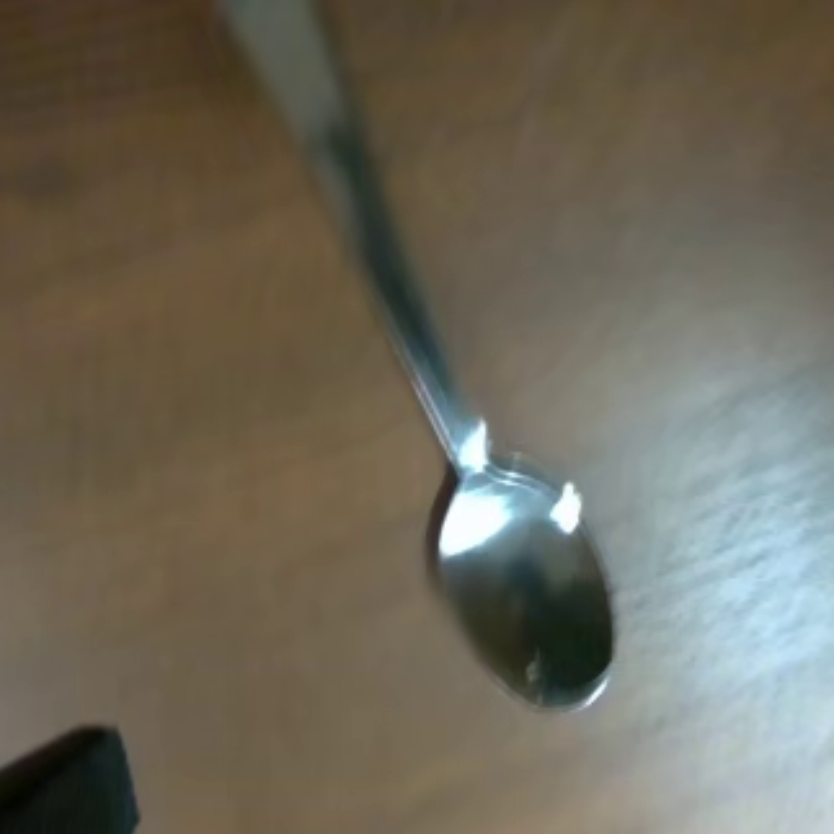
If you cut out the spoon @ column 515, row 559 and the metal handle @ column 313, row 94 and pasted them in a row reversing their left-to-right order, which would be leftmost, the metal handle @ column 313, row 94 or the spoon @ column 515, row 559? the spoon
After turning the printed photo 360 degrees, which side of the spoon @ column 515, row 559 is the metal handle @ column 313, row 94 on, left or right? left
